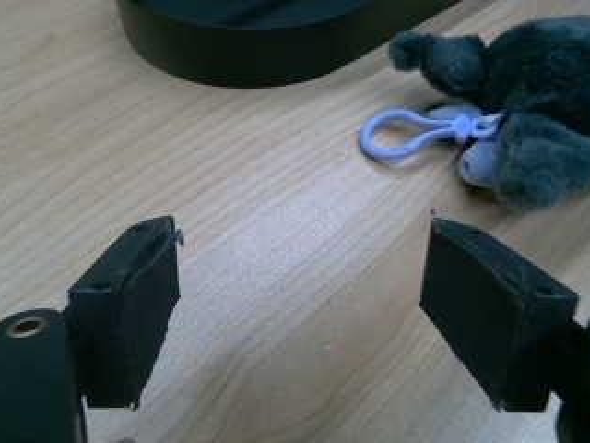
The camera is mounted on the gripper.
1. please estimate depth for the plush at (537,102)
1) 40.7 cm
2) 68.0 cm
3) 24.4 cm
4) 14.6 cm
4
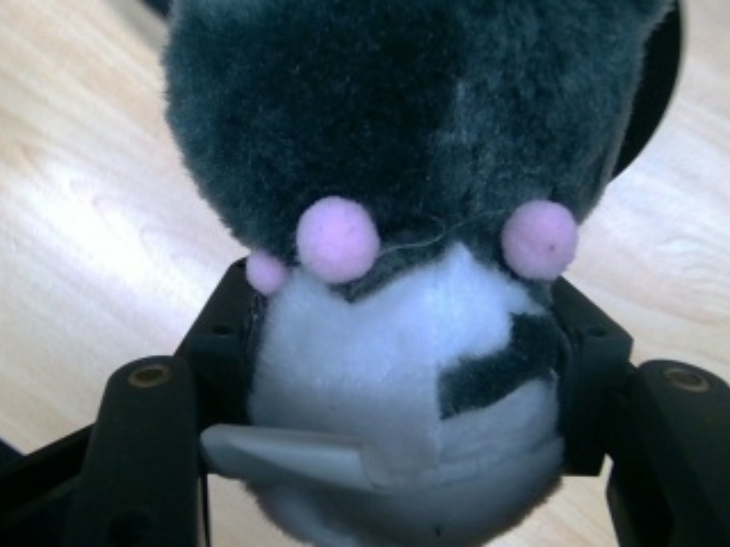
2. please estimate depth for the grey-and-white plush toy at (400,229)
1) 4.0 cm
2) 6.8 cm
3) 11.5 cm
2
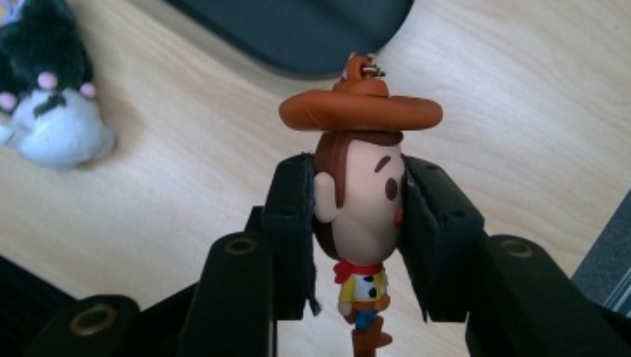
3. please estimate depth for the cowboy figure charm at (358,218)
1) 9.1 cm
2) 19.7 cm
1
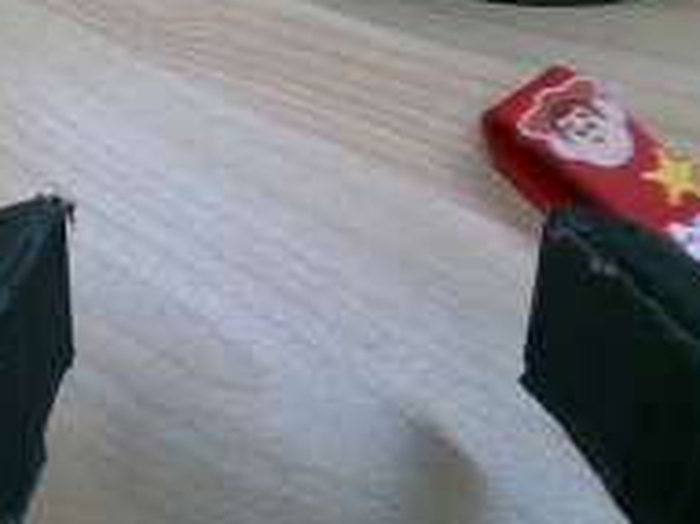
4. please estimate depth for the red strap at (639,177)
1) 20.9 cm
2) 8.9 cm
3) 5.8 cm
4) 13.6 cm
4
